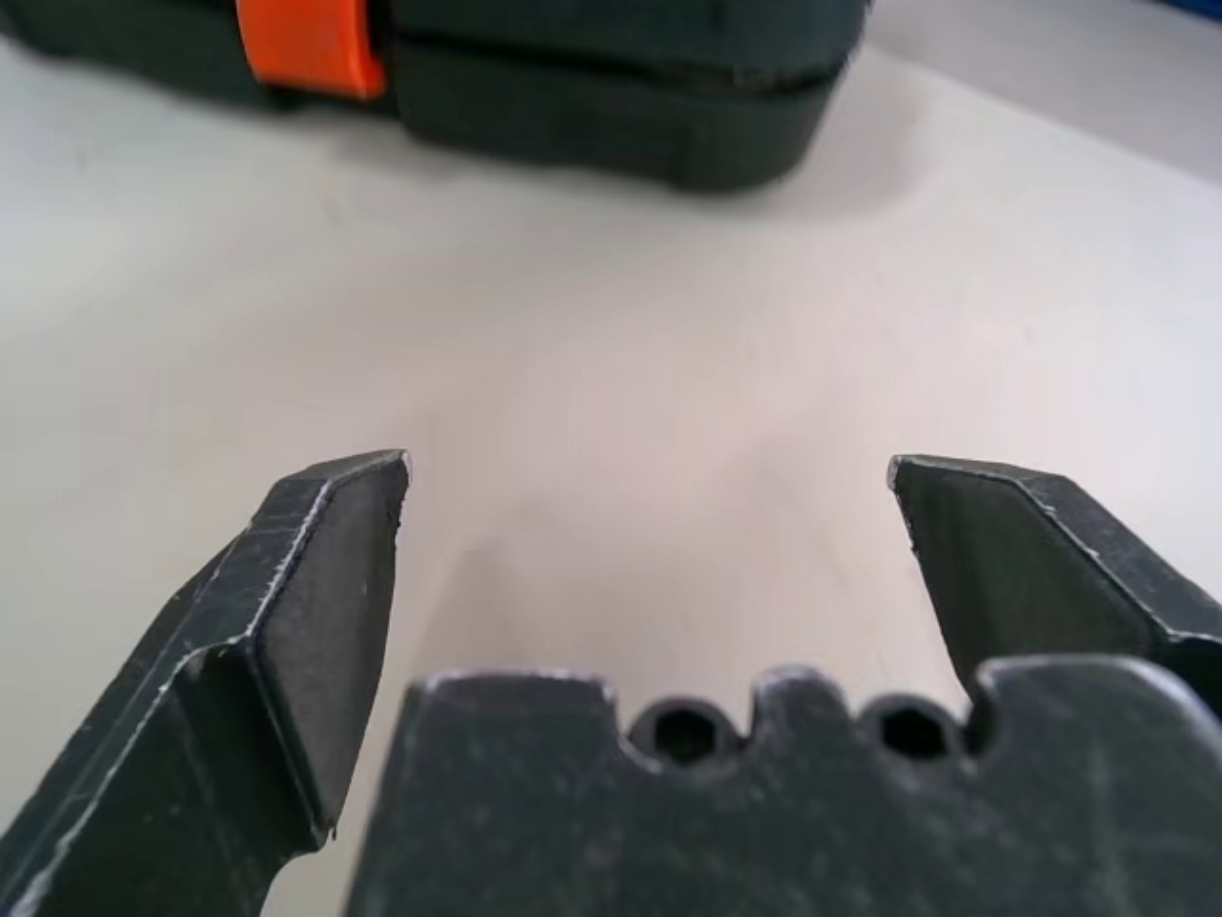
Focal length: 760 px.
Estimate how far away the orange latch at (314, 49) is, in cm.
18.1
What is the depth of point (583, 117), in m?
0.176
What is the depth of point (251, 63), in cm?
17.6
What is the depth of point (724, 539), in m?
0.127
